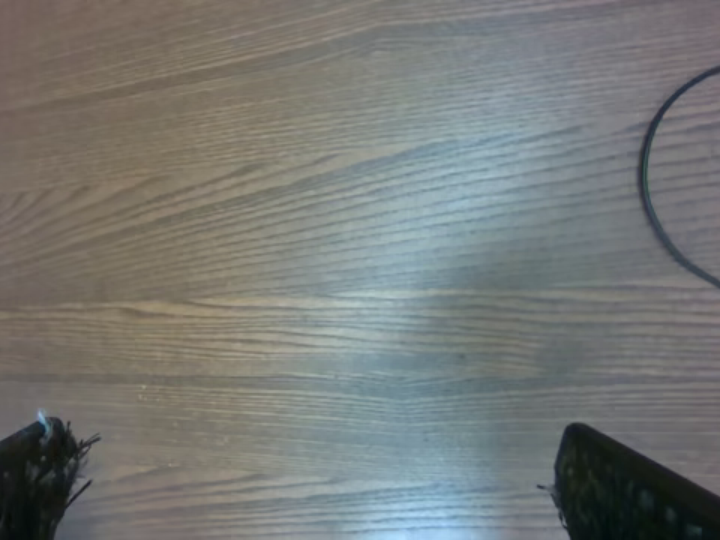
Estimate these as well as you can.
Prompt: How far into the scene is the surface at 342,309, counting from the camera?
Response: 42 centimeters

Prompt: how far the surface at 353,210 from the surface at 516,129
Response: 14 centimeters

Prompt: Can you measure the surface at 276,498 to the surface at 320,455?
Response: 6 centimeters

